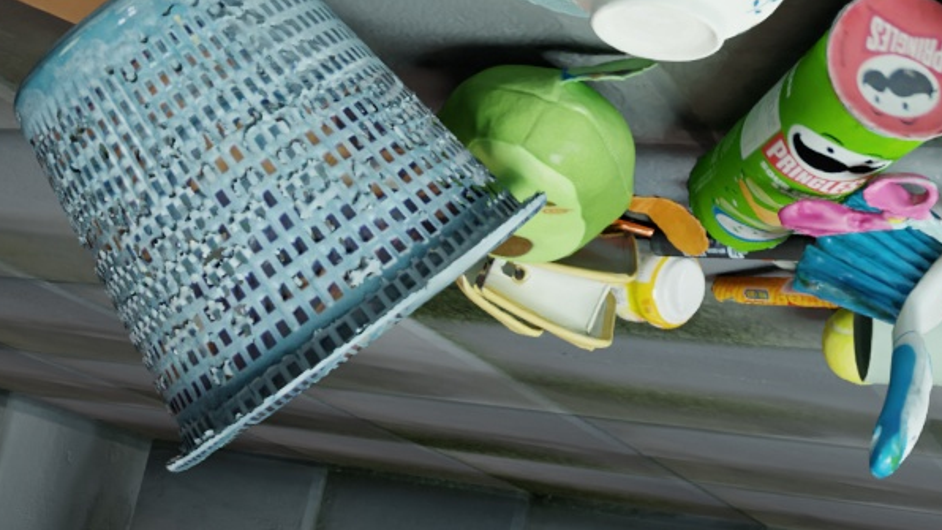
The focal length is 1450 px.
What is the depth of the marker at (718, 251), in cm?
94.6
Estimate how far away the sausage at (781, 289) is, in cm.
109.5
